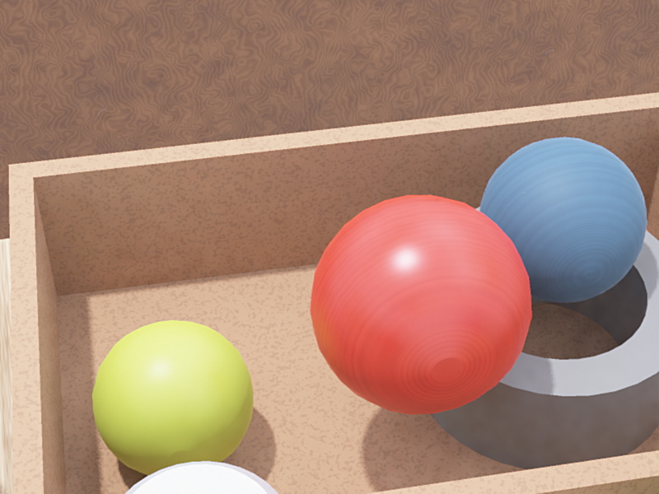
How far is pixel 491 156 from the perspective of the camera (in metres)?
0.595

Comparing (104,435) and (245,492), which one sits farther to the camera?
(104,435)

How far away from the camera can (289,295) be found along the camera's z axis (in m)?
0.608

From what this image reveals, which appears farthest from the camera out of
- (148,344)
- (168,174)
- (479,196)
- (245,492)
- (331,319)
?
(479,196)

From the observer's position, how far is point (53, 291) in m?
0.594

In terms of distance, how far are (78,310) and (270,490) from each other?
24.8 cm

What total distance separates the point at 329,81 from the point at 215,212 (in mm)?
483

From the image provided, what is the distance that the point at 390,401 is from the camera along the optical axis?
1.547 ft

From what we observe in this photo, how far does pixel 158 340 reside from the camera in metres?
0.505

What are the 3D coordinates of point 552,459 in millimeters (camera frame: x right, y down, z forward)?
(89, 85, 533)

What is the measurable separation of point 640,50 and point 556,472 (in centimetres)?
72.0

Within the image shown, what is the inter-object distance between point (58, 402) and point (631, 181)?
24.7 centimetres

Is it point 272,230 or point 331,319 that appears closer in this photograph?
point 331,319

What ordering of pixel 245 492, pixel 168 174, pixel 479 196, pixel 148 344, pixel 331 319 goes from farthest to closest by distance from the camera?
pixel 479 196
pixel 168 174
pixel 148 344
pixel 331 319
pixel 245 492

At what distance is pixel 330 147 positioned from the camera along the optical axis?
57.5 centimetres

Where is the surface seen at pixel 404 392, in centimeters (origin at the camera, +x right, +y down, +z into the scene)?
(2.6, 5.1, 46.5)

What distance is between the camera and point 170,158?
1.857ft

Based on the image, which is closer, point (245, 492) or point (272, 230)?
point (245, 492)

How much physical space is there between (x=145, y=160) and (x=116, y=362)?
0.100 meters

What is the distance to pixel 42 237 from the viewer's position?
1.861ft

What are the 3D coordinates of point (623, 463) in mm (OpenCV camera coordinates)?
(100, 73, 454)

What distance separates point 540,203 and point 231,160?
138 mm

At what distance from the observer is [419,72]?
1069 mm
